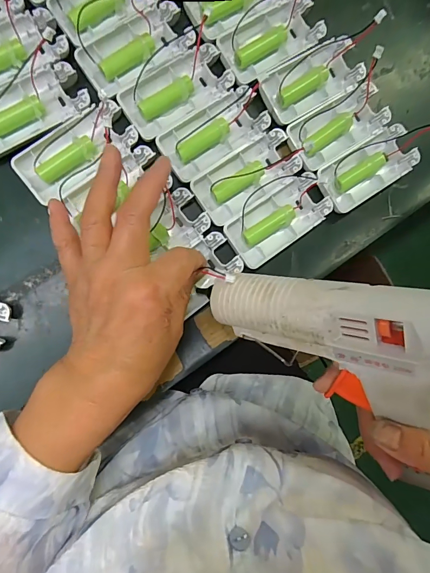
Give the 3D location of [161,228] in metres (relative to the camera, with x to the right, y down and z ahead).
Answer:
(-0.043, -0.047, 0.290)

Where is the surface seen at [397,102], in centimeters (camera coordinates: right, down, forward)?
(17.0, -17.2, 33.6)

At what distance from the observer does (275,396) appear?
0.374 meters

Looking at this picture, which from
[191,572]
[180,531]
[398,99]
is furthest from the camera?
[398,99]

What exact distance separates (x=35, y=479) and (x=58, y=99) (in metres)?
0.282

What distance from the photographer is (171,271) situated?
23.4cm

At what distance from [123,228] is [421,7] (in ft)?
1.170

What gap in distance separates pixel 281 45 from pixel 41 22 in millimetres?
198

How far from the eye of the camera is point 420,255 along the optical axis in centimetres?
114.7

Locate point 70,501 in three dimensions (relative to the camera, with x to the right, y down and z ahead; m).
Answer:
(-0.099, 0.147, 0.247)

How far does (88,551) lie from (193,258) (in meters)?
0.180

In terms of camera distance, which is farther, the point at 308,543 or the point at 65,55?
the point at 65,55

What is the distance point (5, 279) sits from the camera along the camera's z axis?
28.9 cm

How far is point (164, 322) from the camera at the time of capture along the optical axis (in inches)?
9.00

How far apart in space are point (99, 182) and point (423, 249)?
1168mm

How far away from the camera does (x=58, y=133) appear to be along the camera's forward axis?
285mm

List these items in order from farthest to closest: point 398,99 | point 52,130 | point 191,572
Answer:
point 398,99 > point 52,130 > point 191,572

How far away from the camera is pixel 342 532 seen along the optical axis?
8.15 inches

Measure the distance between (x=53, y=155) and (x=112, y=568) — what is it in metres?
0.282

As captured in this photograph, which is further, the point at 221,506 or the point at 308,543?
the point at 221,506

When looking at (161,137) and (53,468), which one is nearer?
(53,468)

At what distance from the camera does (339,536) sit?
20.7cm

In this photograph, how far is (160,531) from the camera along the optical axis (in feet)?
0.705
